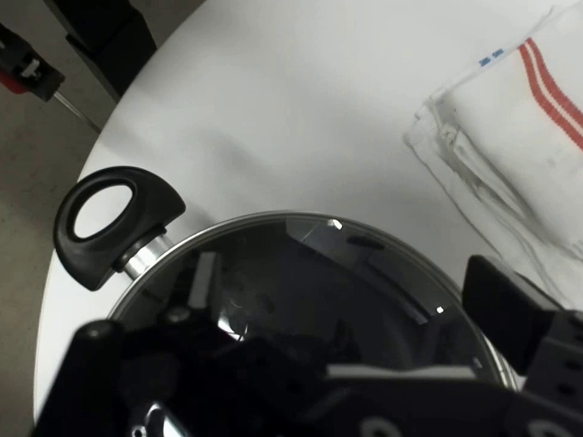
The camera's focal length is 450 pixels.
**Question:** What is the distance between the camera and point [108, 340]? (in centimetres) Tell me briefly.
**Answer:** The estimated depth of point [108, 340] from the camera is 10.0 cm.

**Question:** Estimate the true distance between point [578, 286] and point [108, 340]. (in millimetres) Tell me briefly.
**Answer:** Straight-line distance, point [578, 286] to point [108, 340]: 375 mm.

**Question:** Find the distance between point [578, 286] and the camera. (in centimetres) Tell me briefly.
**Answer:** From the lens, point [578, 286] is about 36.5 cm away.

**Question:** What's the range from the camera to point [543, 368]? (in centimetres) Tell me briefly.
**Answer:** From the lens, point [543, 368] is about 9.5 cm away.

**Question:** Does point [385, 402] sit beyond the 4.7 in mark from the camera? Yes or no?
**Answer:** no

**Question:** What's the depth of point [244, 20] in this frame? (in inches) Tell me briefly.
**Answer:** Relative to the camera, point [244, 20] sits at a depth of 15.9 in.

